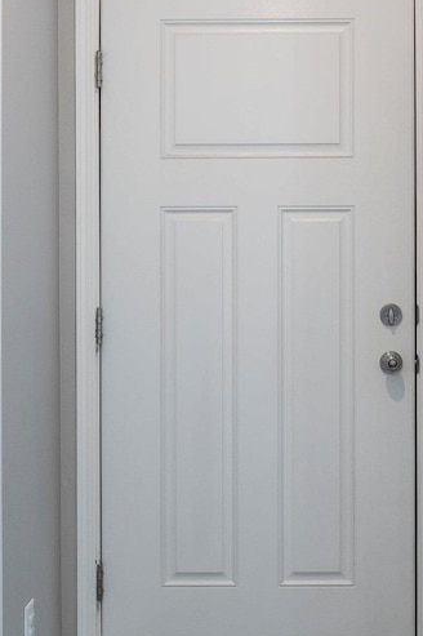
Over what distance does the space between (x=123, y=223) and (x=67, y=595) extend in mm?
1072

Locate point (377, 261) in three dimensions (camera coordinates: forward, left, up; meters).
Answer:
(2.72, -0.47, 0.16)

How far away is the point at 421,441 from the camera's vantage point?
8.89 ft

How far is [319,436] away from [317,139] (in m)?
0.85

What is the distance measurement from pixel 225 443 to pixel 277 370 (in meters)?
0.26

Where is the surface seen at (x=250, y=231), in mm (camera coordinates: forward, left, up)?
(2748, -113, 248)

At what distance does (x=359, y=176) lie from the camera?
8.91 ft

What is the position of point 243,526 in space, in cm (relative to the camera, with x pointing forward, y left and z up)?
(276, -9, -60)

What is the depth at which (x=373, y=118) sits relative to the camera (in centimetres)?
271

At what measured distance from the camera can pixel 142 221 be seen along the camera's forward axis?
2773 mm

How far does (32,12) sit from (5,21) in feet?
0.83

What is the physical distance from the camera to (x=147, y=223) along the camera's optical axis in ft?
9.10

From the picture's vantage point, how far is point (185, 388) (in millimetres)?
2777

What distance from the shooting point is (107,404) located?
110 inches

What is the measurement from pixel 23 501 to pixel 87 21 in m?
1.35

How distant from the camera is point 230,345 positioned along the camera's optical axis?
2.76m

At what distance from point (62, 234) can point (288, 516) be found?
1036mm

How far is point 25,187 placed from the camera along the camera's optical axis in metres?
2.41
